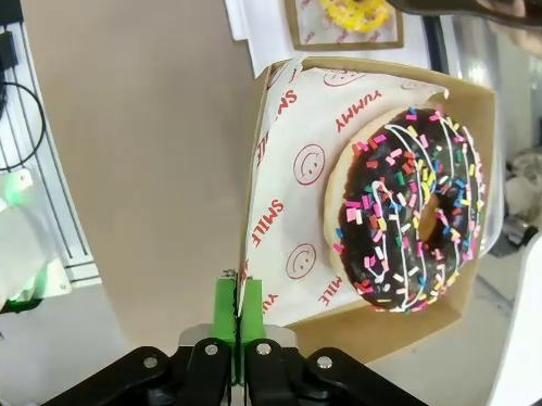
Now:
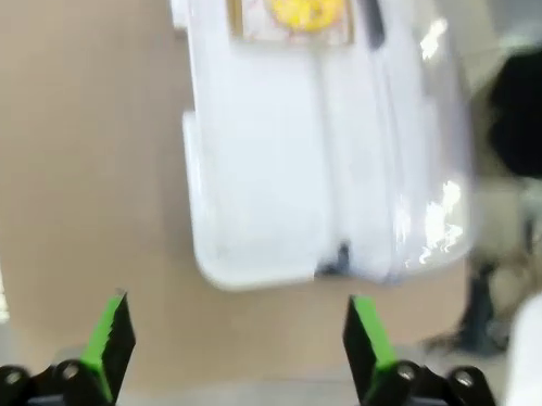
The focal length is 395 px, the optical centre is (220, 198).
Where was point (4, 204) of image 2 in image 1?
[90, 214]
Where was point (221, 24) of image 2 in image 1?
[276, 26]
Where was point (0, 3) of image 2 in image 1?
[35, 17]
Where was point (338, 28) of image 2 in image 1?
[387, 26]
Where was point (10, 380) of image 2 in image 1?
on the gripper
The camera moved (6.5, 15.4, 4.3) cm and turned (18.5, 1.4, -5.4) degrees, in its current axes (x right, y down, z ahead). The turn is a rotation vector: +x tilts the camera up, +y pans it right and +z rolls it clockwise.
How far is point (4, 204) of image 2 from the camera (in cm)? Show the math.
Same point in image 1: (90, 214)
Lens distortion: too large to triangulate
Depth by eye ≈ 42.3 cm
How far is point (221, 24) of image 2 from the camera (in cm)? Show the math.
Same point in image 1: (276, 26)
Lens distortion: too large to triangulate
Depth by eye ≈ 42.6 cm
